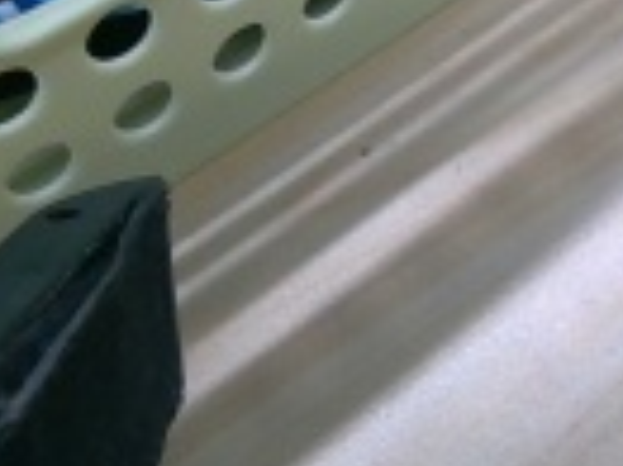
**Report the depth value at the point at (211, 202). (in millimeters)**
It's 156 mm away.

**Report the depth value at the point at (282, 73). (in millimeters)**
It's 153 mm away.

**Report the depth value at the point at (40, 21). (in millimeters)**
It's 112 mm away.

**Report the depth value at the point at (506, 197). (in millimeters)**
It's 153 mm away.

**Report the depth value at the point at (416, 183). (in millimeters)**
It's 155 mm away.

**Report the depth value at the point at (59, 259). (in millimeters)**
It's 83 mm away.

